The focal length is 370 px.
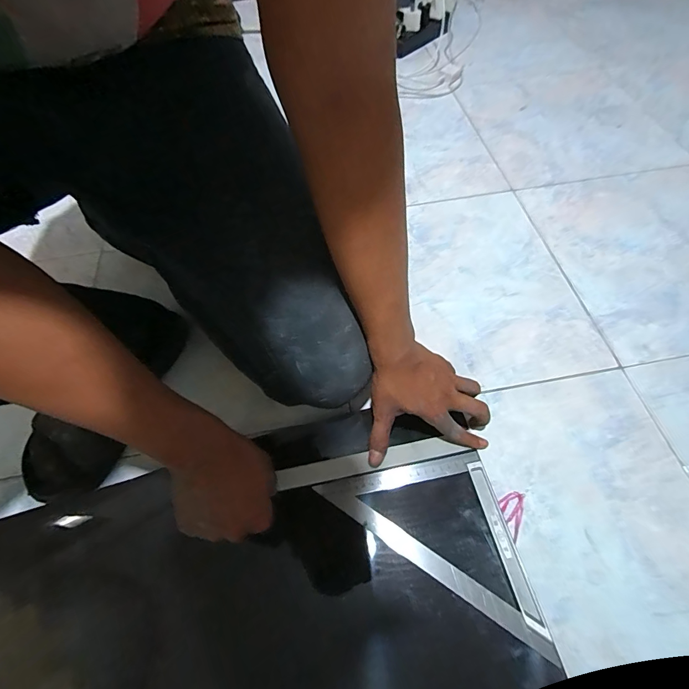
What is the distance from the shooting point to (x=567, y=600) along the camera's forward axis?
0.403m

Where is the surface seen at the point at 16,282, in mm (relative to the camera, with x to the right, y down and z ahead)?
(-222, -42, 251)

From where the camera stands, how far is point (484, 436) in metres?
0.491

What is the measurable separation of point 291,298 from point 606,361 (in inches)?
18.75

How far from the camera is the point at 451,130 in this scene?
33.78 inches

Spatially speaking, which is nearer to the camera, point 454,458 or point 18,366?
point 18,366

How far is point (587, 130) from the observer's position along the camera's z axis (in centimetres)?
83.9

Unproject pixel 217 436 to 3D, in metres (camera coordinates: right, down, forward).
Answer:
(-0.115, 0.084, 0.336)

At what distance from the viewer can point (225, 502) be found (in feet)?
1.068

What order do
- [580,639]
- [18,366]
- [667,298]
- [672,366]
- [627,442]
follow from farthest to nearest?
[667,298] → [672,366] → [627,442] → [580,639] → [18,366]

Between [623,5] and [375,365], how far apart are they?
1.632 m

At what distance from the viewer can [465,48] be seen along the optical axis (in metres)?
1.103

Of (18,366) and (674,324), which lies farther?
(674,324)

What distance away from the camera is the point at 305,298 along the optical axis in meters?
0.379

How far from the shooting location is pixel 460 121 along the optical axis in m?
0.877

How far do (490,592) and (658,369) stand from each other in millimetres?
403

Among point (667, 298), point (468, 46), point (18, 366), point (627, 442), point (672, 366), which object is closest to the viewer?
point (18, 366)

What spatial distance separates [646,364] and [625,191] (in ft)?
1.301

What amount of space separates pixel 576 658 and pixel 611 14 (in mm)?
1708

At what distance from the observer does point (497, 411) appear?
0.513 m

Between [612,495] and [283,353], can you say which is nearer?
[283,353]

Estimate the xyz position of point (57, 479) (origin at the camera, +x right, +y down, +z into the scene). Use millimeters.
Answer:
(-348, 164, 450)

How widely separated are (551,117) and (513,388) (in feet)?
2.363
